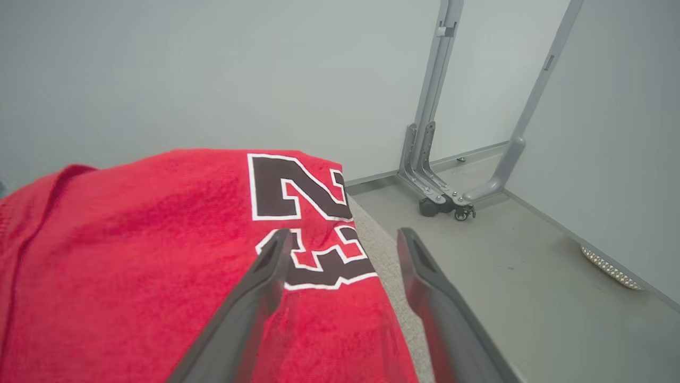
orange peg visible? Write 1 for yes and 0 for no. 0
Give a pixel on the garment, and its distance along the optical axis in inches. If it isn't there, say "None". (x=133, y=255), 4.5 inches
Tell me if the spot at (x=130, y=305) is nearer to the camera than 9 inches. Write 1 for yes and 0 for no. 1
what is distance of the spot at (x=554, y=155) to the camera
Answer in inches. Close to 26.6 inches.
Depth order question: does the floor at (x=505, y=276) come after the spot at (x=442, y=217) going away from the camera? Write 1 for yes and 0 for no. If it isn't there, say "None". 0
